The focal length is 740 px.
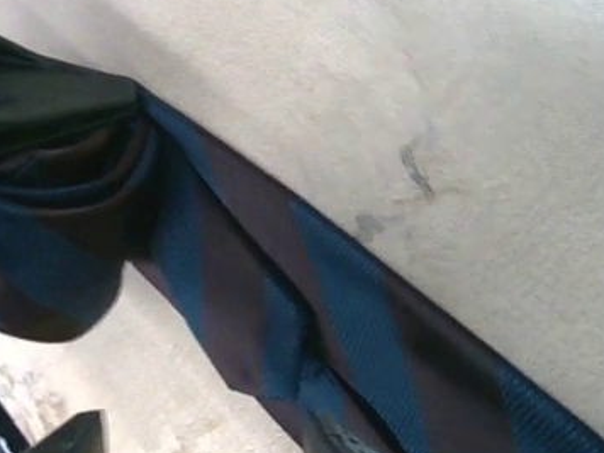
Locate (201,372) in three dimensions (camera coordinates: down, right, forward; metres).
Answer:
(0.047, -0.033, 0.233)

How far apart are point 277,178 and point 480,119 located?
5.7 cm

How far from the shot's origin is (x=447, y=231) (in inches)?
6.25

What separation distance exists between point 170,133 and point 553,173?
103 millimetres

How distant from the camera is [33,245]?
0.562ft

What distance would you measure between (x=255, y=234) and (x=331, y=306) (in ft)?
0.091

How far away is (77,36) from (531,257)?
149 millimetres

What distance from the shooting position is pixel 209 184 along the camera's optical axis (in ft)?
0.644

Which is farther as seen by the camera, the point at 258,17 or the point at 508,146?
the point at 258,17

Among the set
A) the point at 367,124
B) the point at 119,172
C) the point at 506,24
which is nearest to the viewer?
the point at 506,24

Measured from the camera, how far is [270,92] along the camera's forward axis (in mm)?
178

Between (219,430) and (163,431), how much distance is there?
0.034 metres

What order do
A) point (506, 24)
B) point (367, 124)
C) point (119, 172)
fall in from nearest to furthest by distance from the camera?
point (506, 24), point (367, 124), point (119, 172)

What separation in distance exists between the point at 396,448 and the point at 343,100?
0.275 ft

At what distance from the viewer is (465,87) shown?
0.146 metres

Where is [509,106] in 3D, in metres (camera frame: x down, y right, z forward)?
(-0.022, 0.038, 0.142)

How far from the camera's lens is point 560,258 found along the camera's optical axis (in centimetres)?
14.5

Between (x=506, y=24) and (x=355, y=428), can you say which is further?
(x=355, y=428)

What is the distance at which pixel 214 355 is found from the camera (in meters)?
0.207

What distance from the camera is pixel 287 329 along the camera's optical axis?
0.617 feet

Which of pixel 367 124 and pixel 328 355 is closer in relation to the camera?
pixel 367 124

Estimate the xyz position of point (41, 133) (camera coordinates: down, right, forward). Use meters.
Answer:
(-0.023, -0.064, 0.175)

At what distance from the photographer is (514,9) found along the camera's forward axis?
13.6 centimetres
